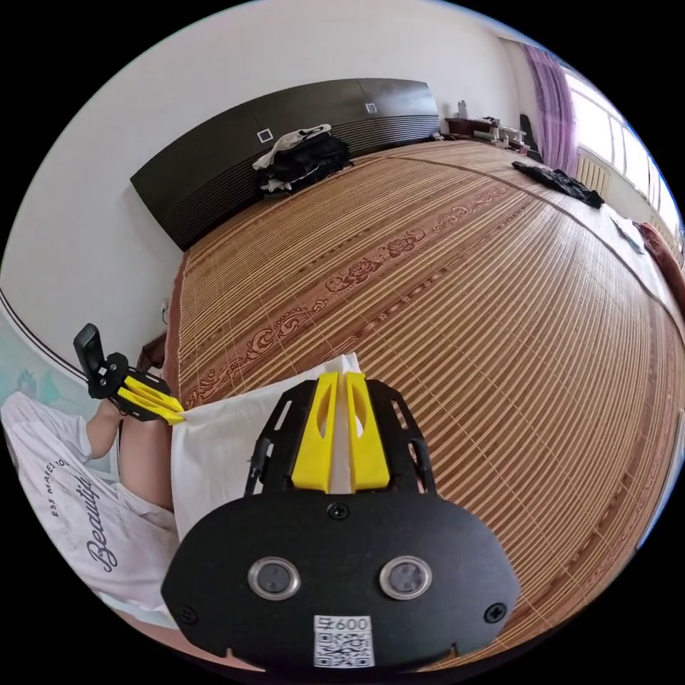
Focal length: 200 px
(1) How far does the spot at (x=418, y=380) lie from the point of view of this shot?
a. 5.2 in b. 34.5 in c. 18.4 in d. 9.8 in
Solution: d.
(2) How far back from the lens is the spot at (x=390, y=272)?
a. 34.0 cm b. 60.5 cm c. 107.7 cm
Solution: a.
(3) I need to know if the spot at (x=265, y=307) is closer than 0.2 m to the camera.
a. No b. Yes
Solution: a.
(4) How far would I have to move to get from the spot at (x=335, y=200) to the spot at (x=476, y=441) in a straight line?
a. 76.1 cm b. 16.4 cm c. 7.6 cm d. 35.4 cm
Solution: a.
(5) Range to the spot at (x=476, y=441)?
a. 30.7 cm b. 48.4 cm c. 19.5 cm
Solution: c.
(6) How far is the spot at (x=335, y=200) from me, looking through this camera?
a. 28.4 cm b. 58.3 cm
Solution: b.
